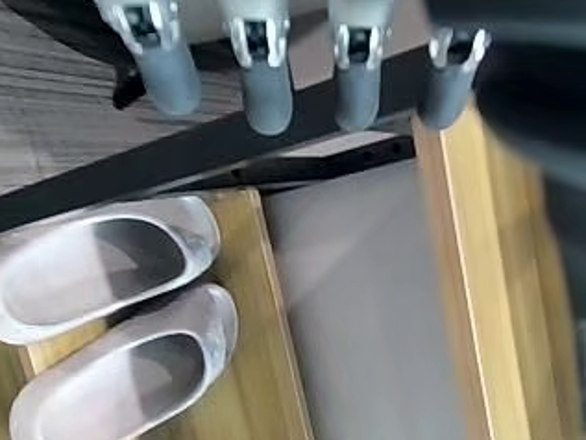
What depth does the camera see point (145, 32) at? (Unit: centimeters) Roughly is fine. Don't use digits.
twelve centimetres
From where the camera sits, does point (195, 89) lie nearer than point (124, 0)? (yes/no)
no
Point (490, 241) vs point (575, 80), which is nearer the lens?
point (575, 80)
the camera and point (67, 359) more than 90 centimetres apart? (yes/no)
no
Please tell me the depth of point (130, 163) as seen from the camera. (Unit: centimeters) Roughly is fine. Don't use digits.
thirty-three centimetres
